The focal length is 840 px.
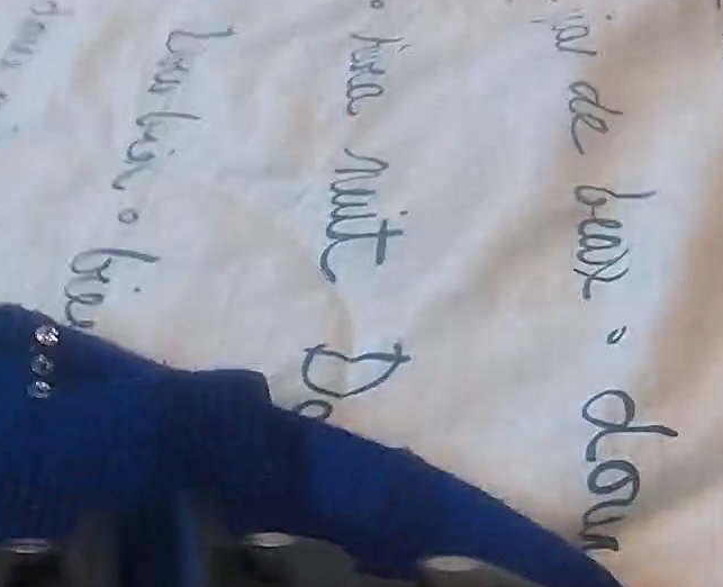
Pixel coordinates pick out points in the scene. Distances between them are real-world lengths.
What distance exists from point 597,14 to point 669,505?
167 mm

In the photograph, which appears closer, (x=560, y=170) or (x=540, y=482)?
(x=540, y=482)

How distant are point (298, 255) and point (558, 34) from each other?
118mm

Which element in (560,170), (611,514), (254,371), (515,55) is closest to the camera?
(611,514)

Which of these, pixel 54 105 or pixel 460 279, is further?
pixel 54 105

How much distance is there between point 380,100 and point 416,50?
0.028 m

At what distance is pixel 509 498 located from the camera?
160 mm

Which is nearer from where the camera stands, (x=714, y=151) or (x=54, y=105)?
(x=714, y=151)

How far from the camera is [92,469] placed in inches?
5.77

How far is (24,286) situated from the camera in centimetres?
20.8

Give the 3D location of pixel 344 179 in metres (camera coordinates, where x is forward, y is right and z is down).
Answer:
(0.222, -0.004, -0.030)

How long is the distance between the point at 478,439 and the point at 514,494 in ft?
0.047

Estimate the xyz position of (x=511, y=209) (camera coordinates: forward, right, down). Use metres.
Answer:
(0.208, 0.038, -0.021)

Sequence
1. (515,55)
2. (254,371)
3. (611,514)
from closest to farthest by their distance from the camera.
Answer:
(611,514) → (254,371) → (515,55)

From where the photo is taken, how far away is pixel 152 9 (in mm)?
288

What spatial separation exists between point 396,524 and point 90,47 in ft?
0.698

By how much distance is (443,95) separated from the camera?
0.785 feet

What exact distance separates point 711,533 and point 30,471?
0.134 metres

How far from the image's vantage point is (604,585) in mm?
129

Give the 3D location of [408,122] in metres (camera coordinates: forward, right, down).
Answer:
(0.233, 0.014, -0.048)

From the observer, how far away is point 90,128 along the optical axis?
0.248 metres

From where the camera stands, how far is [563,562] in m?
0.129

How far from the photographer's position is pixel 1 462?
0.496 feet
